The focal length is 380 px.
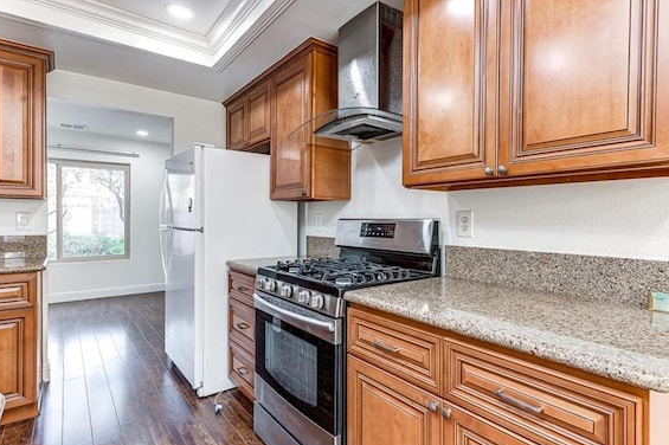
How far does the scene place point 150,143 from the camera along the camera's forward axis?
19.1 ft

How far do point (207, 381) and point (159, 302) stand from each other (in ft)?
10.2

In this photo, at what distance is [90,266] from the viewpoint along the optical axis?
17.7ft

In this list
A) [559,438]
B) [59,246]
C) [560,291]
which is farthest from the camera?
[59,246]

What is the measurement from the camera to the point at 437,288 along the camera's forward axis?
1.57 metres

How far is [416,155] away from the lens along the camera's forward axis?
63.8 inches

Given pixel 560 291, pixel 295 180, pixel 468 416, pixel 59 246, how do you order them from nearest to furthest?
pixel 468 416, pixel 560 291, pixel 295 180, pixel 59 246

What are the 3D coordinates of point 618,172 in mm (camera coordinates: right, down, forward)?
(875, -155, 1132)

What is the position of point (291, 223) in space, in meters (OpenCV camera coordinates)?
(-0.32, 0.00, 2.91)

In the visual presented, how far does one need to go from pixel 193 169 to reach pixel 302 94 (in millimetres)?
859

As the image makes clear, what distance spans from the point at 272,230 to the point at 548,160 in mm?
1983

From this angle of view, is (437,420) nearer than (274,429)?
Yes

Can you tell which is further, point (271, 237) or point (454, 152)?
point (271, 237)

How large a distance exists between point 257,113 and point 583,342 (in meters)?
2.74

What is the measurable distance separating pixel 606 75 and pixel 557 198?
538 mm

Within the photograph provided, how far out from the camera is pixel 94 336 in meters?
3.79

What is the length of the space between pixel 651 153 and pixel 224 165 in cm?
223

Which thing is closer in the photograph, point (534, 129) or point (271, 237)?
point (534, 129)

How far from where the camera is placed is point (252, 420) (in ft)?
7.33

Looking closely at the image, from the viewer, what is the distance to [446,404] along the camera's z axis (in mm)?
1119

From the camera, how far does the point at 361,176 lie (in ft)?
8.10

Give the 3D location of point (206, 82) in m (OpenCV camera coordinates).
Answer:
(-1.05, -1.16, 3.14)

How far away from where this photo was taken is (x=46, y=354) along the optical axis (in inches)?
114
